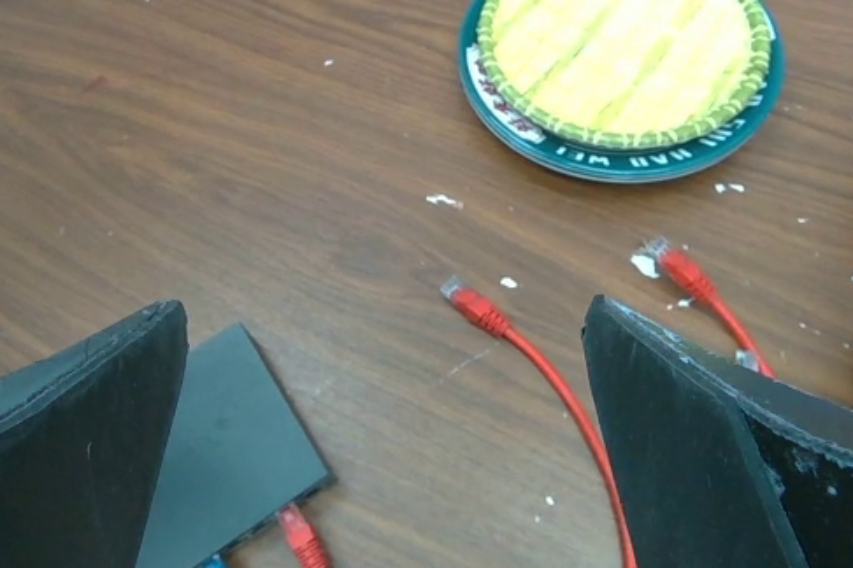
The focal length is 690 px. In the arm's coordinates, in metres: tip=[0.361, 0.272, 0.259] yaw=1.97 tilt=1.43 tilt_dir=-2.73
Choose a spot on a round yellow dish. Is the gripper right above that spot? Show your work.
Round yellow dish: pixel (625, 41)
Where the gripper would land: (445, 508)
Offset right in the picture ≈ 0.133 m
Offset up in the picture ≈ 0.280 m
Picture right, in the arm's axes = (cos(yaw), sin(yaw)) = (cos(1.97), sin(1.97)) = (-0.389, 0.921)
Picture up, in the arm's axes = (-sin(yaw), cos(yaw)) = (-0.921, -0.389)
Move = offset right * picture right + offset up * picture up = 0.133 * (-0.389, 0.921) + 0.280 * (-0.921, -0.389) = (-0.310, 0.014) m
Target = tip + move = (0.361, 0.272) + (-0.310, 0.014) = (0.051, 0.286) m
Length of the move = sqrt((-0.310)^2 + 0.014^2) = 0.310 m
Lined up (within 0.02 m)? 0.310 >= 0.02, so no
